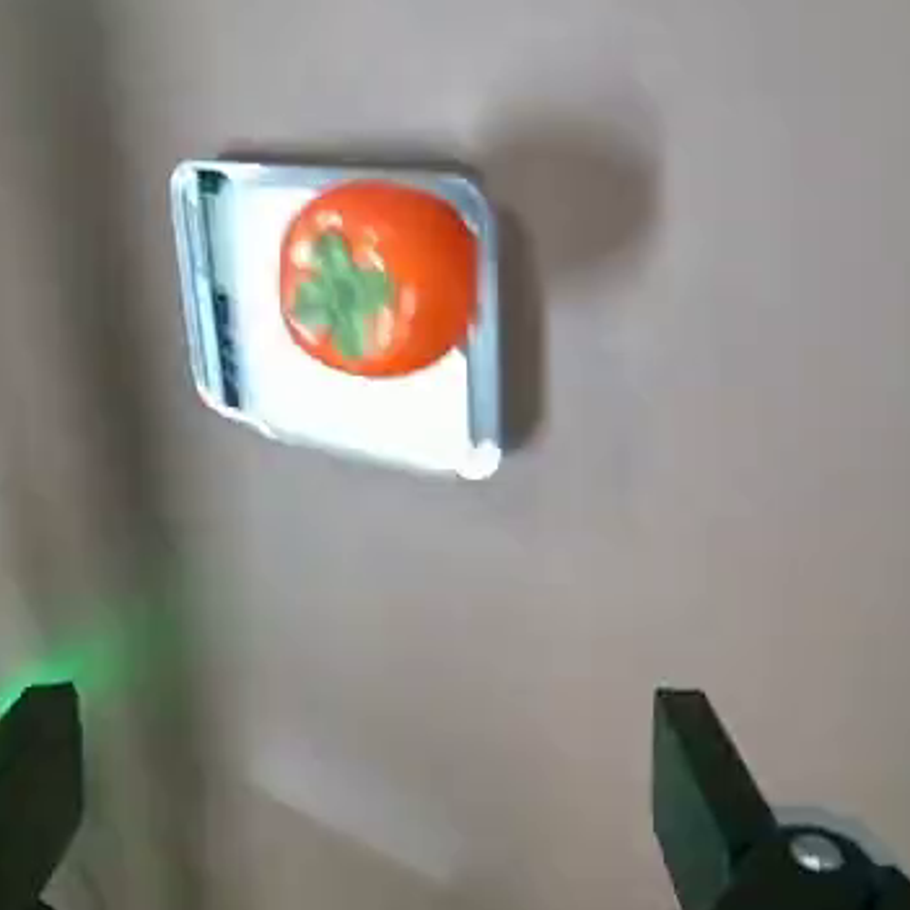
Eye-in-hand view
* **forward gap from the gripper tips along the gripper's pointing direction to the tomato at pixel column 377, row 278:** 24.2 cm
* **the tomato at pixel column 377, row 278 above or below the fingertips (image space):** above
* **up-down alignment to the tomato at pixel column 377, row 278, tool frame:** 5.4 cm up
